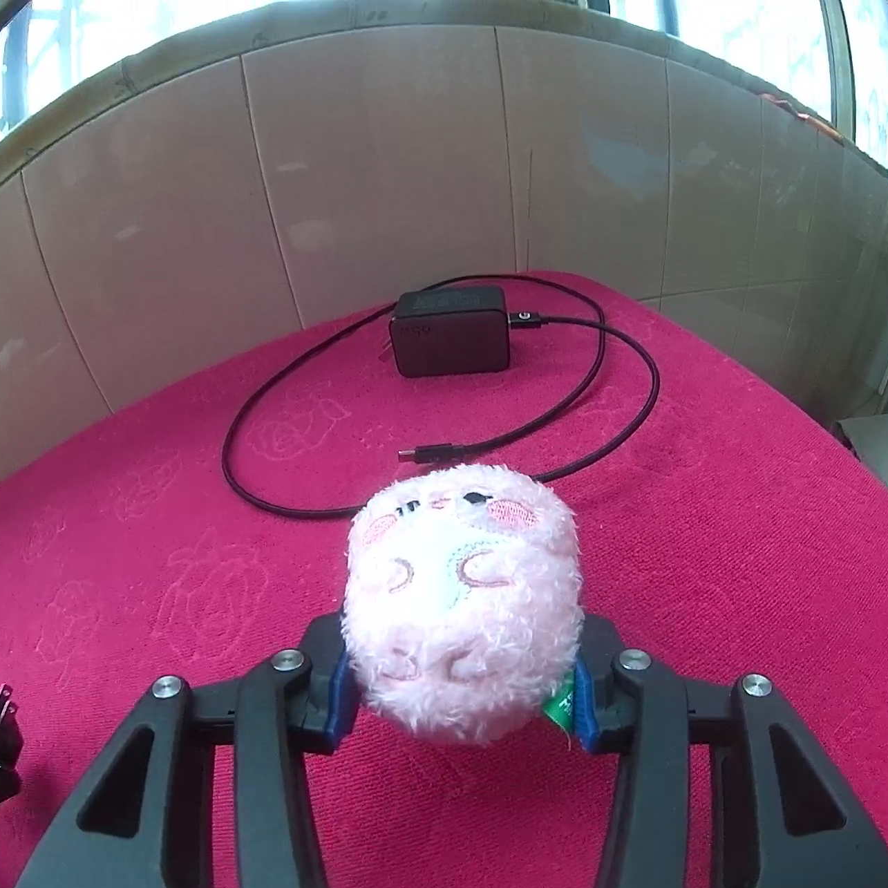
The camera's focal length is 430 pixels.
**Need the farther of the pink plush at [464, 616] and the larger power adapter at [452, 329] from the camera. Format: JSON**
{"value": "larger power adapter"}

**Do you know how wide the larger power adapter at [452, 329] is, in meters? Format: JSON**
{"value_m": 0.067}

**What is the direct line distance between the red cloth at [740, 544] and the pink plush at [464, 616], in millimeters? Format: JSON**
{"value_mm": 131}

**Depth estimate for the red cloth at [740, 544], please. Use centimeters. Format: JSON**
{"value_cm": 14.4}

